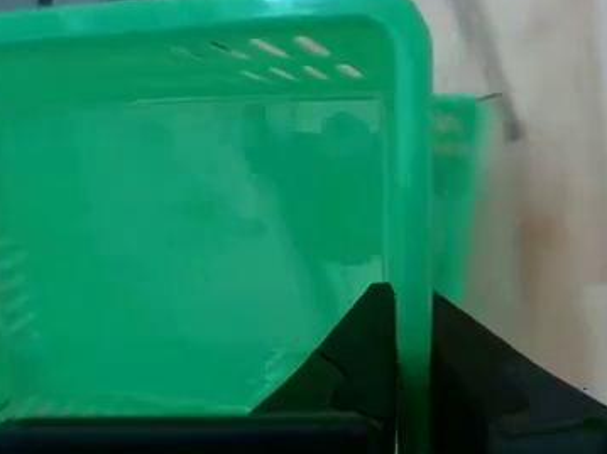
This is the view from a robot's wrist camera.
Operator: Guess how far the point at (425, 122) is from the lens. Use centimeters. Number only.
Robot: 7.4
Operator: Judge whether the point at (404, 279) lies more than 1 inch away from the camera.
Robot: Yes.
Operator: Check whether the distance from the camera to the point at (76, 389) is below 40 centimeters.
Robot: Yes.
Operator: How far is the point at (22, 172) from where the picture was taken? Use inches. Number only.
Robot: 8.3
